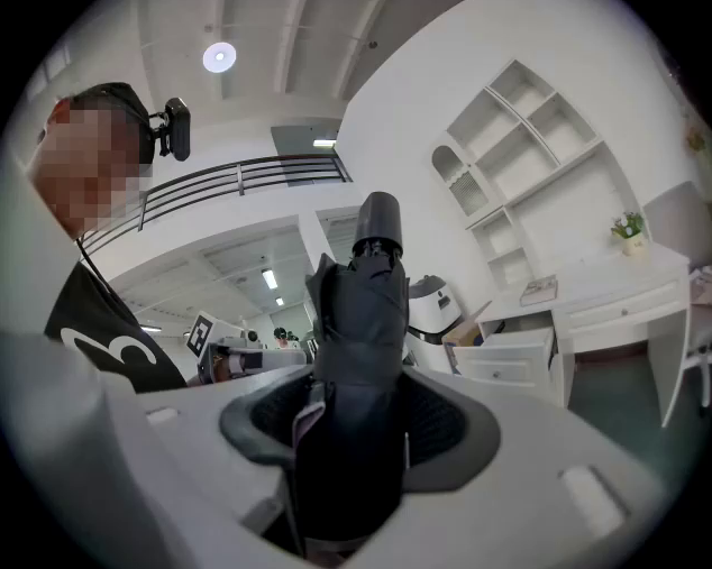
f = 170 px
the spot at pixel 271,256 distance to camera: 2.96 m
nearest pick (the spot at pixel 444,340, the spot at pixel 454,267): the spot at pixel 444,340
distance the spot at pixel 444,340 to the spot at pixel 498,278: 0.60 m
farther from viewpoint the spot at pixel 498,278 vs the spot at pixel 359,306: the spot at pixel 498,278
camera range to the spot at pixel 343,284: 0.10 m
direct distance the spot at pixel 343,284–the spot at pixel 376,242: 0.04 m
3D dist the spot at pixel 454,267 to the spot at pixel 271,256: 2.94 m
